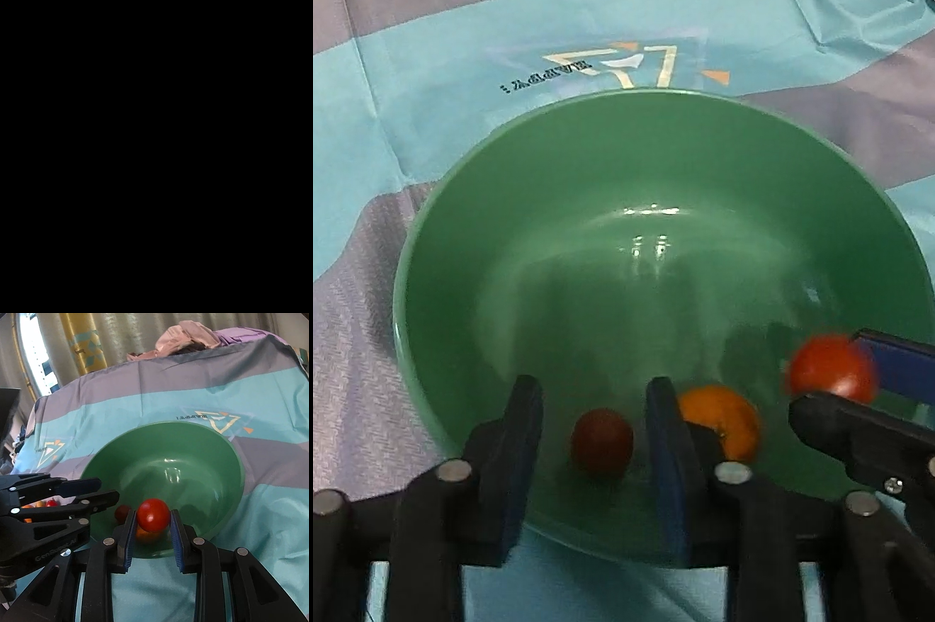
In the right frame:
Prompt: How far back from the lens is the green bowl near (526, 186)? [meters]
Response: Roughly 0.21 meters from the viewpoint.

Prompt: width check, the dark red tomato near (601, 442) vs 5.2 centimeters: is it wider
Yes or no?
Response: no

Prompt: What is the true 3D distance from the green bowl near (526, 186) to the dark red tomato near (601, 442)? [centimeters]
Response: The distance is about 12 centimeters.

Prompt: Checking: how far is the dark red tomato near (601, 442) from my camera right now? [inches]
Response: Somewhere near 6 inches.

